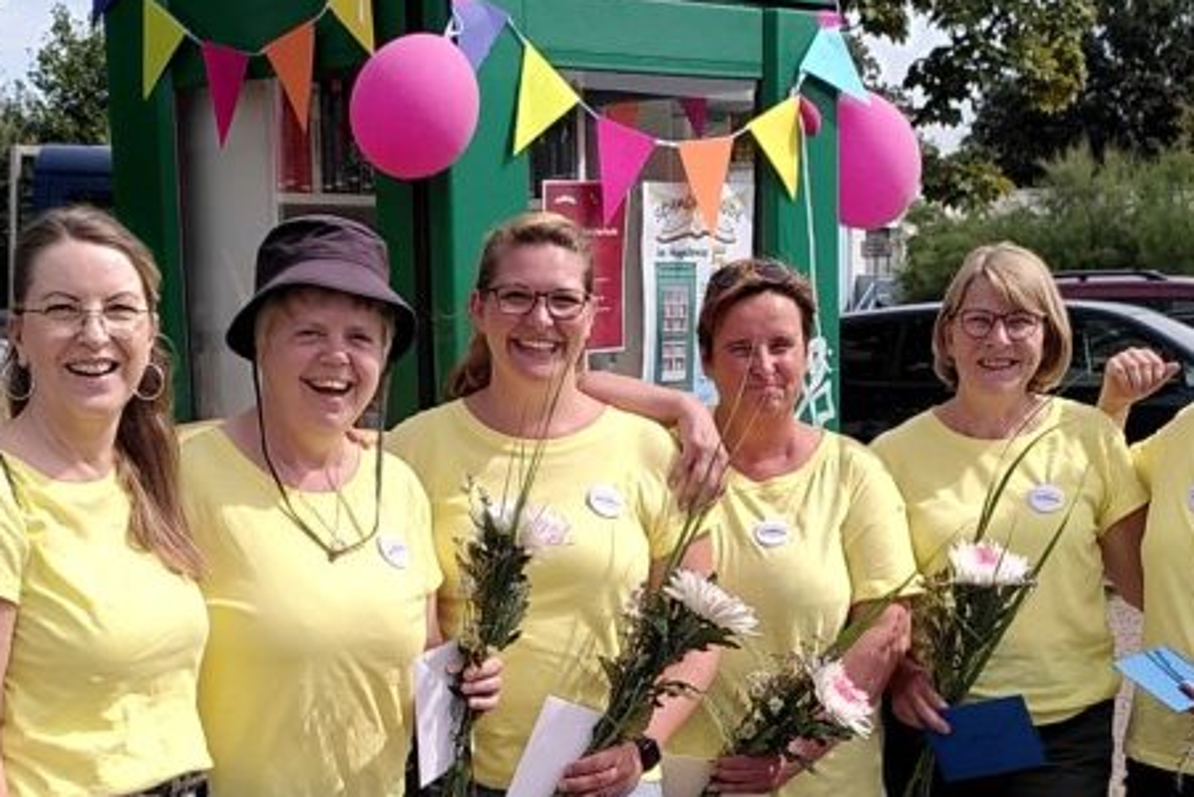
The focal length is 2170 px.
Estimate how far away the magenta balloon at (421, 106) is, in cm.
409.8
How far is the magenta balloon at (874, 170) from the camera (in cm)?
524.6
